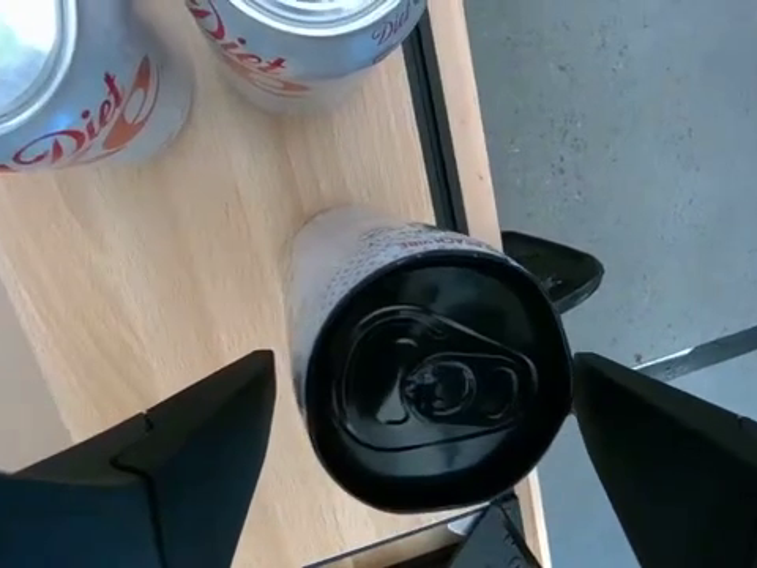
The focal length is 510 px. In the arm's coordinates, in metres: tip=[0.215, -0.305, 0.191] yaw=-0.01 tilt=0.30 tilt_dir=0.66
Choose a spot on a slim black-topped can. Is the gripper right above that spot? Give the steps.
Slim black-topped can: at (431, 379)
Where the gripper would land: (425, 373)
Error right in the image ≈ -0.003 m
Error up in the image ≈ 0.004 m
Image right, in the arm's axes = (cos(yaw), sin(yaw)) = (cos(-0.01), sin(-0.01)) = (1.000, -0.010)
Image up, in the arm's axes = (-sin(yaw), cos(yaw)) = (0.010, 1.000)
Move = error right × image right + error up × image up = -0.003 × (1.000, -0.010) + 0.004 × (0.010, 1.000) = (-0.003, 0.004) m
Target = tip + move = (0.215, -0.305) + (-0.003, 0.004) = (0.212, -0.301) m
Distance to move = √((-0.003)² + 0.004²) = 0.005 m
Lined up (within 0.02 m)? 0.005 < 0.02, so yes
